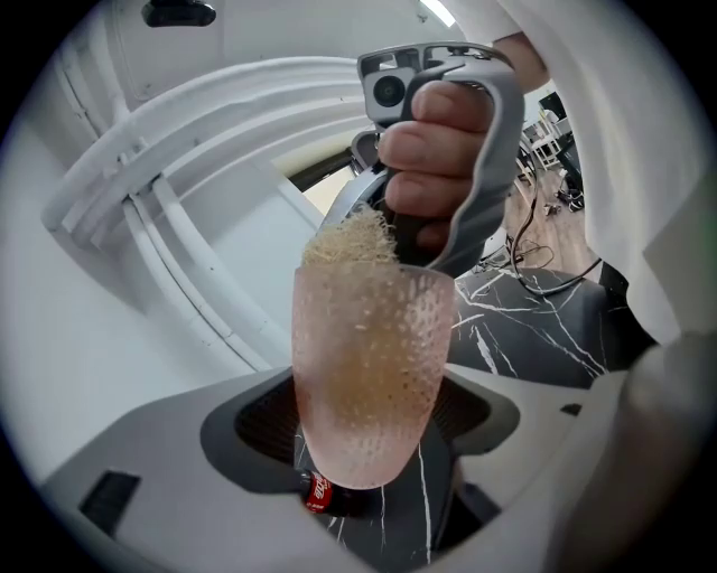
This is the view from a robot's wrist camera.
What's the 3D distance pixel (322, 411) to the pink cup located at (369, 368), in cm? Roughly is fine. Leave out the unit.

4

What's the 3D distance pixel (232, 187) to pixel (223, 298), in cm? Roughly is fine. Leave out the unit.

71

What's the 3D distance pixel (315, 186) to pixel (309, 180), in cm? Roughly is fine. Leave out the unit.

8

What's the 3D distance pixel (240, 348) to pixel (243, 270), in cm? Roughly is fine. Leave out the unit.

40

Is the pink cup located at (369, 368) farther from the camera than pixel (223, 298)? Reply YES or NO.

NO.

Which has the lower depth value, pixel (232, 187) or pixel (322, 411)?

pixel (322, 411)

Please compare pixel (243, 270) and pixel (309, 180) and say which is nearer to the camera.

pixel (243, 270)

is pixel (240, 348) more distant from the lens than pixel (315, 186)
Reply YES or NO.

NO.

